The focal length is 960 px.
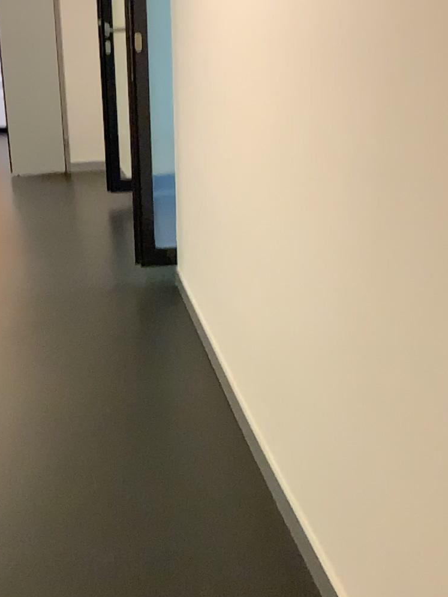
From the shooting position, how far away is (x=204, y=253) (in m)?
3.50

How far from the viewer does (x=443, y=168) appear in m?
1.40

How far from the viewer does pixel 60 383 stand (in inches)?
131

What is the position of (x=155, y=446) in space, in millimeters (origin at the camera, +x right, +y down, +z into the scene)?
(-206, 449, 2858)

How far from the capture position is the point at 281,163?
235 centimetres

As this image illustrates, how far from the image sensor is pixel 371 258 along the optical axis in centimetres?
174

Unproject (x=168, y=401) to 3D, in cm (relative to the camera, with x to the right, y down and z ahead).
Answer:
(-18, 35, 317)

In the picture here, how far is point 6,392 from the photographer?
10.6 feet

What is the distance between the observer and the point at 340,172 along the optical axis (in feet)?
6.25

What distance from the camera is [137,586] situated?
2162 millimetres

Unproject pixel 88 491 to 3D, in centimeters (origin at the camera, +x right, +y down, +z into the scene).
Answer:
(-37, 53, 259)

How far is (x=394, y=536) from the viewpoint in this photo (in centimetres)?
167
